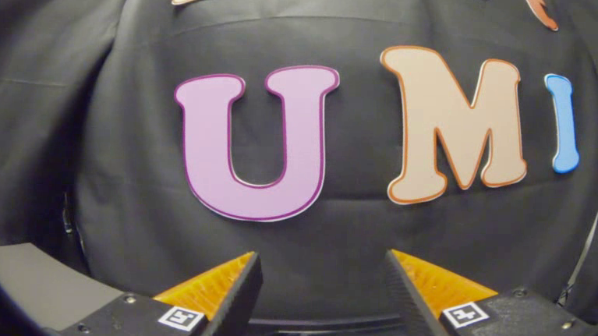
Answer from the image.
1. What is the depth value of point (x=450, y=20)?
Roughly 37.8 centimetres.
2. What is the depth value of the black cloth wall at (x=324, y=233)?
Roughly 42.1 centimetres.
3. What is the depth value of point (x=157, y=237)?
Roughly 45.2 centimetres.
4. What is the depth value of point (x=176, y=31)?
Roughly 43.8 centimetres.
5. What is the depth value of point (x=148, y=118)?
Roughly 45.4 centimetres.
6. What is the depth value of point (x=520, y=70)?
Roughly 36.7 centimetres.
